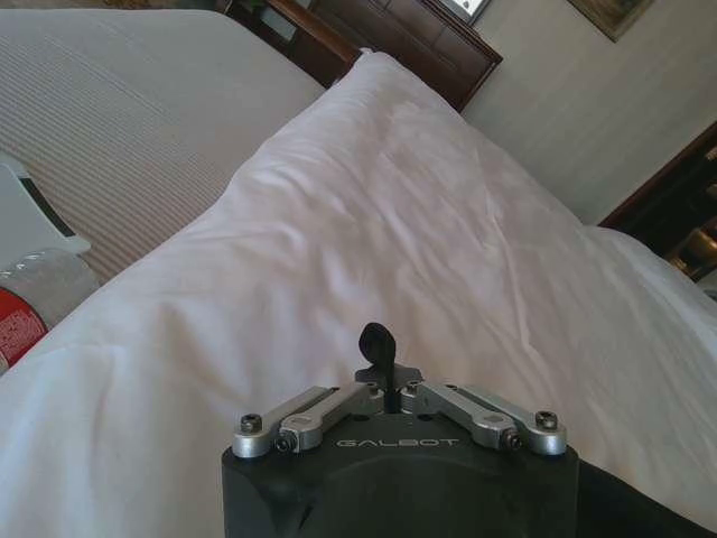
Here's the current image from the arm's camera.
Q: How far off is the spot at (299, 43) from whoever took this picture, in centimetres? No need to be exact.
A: 282 cm
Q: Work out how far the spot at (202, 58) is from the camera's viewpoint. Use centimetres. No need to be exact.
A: 96 cm
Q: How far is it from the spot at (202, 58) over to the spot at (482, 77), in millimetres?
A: 2261 mm
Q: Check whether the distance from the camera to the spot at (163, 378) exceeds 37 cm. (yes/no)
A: no
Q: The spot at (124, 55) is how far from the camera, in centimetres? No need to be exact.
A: 76 cm
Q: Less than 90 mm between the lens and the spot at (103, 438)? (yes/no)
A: no
